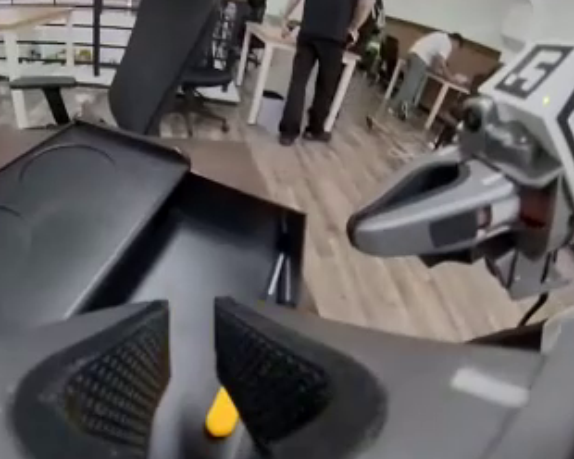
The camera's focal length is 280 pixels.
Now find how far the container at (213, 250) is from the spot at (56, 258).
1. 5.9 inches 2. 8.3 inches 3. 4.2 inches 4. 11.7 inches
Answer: 1.
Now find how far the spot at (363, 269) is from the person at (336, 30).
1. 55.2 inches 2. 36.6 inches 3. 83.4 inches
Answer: 1.
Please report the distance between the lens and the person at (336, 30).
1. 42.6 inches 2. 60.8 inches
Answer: 2.
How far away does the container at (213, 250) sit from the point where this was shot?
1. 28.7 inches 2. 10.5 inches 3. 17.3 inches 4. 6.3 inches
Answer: 2.
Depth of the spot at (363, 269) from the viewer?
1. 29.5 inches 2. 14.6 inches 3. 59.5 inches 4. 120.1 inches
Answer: 3.
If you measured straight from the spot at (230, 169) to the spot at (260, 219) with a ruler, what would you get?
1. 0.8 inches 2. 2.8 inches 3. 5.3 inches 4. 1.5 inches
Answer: 3.
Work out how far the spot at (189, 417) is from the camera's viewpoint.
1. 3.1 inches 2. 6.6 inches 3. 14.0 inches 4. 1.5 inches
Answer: 2.
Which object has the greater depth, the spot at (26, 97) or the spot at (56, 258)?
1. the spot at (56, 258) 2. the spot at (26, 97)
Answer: 2.
